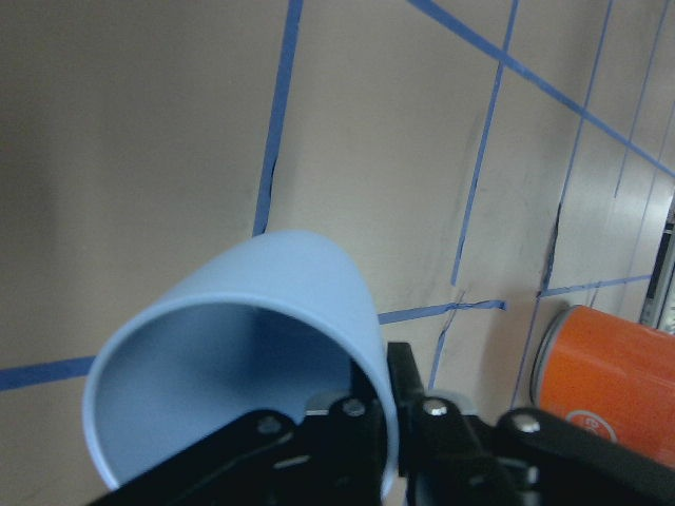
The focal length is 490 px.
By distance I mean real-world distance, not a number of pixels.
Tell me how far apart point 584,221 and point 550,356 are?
206 millimetres

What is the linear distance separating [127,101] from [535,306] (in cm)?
58.9

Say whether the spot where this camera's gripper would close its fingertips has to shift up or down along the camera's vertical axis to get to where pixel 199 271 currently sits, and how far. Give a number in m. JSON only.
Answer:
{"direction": "up", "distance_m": 0.033}

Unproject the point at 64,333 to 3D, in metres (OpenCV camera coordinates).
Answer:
(-0.129, 0.038, 0.227)

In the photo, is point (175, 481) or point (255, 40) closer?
point (175, 481)

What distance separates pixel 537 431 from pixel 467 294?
16.56 inches

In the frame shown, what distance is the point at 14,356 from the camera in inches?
8.42

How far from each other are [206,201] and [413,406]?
183mm

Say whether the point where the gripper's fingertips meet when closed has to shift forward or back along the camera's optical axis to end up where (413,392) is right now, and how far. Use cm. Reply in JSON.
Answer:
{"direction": "back", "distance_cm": 3.7}

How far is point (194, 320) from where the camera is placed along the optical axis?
0.172 meters

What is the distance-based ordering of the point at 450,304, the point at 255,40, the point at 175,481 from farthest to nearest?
the point at 450,304, the point at 255,40, the point at 175,481

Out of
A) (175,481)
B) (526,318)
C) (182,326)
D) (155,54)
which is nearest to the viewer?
(175,481)

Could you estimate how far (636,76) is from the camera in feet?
2.415

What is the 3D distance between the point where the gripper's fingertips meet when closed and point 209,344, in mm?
62

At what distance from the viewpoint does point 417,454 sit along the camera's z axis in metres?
0.109

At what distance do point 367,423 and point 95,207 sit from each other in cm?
17.4

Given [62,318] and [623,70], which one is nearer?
[62,318]

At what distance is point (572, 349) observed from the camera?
2.268ft

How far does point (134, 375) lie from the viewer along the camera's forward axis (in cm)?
14.4

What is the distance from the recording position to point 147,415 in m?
0.146

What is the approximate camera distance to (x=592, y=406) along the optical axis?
663 mm

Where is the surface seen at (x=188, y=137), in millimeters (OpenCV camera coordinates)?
(-79, -57, 246)

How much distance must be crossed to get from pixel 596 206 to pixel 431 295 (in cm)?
43.6

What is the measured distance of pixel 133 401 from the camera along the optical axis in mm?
142

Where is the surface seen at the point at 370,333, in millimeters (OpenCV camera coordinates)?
(7, 23, 136)

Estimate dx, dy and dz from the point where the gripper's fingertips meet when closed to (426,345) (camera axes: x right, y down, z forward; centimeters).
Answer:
(6.6, 5.2, 31.7)
